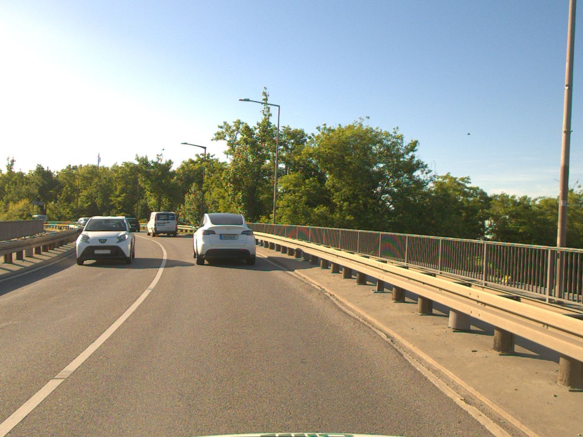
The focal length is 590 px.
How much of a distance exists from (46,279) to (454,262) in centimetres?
1021

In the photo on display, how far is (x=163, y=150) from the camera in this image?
65.6 m

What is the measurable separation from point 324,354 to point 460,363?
4.90ft

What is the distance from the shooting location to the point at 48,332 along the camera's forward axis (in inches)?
308

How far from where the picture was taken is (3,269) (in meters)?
15.6

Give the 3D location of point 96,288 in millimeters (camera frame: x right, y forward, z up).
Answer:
(-4239, 12696, -1448)

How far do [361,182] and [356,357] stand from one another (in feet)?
107

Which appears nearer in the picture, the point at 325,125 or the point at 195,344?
the point at 195,344

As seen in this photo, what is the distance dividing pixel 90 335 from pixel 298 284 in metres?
6.61

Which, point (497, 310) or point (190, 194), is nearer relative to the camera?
point (497, 310)

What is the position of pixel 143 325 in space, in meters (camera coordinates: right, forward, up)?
(-2.09, 8.24, -1.43)

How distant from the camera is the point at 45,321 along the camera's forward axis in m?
8.72

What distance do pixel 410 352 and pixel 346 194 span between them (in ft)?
104

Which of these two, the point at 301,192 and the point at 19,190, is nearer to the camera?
the point at 301,192

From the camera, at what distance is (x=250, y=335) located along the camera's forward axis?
771 cm

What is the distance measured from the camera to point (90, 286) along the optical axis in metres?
13.1

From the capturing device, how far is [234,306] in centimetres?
1014

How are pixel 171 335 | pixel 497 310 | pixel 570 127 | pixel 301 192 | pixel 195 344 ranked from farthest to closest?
pixel 301 192, pixel 570 127, pixel 171 335, pixel 195 344, pixel 497 310

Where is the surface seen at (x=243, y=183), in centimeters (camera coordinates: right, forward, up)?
(-398, 4842, 276)

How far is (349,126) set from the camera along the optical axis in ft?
137

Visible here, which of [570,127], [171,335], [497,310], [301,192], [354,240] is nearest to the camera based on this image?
[497,310]

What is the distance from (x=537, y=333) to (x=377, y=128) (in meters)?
38.2

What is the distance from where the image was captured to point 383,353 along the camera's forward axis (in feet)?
22.1
